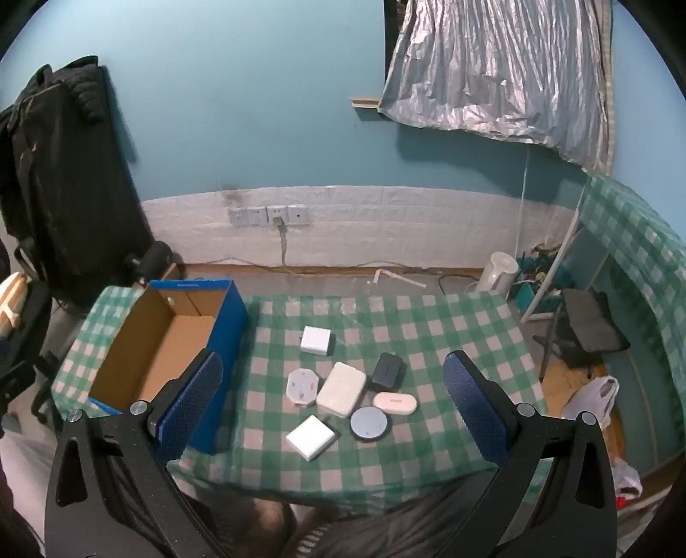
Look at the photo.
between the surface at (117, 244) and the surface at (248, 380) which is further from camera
surface at (117, 244)
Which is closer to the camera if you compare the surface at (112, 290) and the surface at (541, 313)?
surface at (112, 290)
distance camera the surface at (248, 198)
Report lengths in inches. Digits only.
38.3
